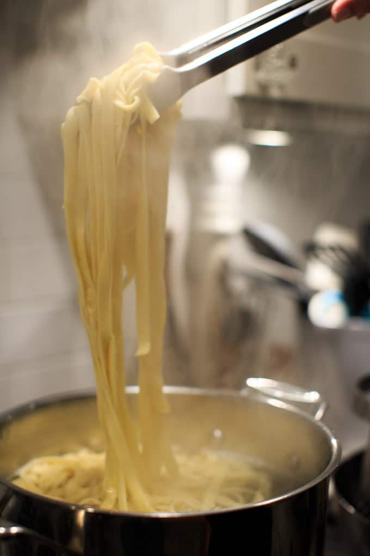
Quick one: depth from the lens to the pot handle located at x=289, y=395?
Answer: 78.4 cm
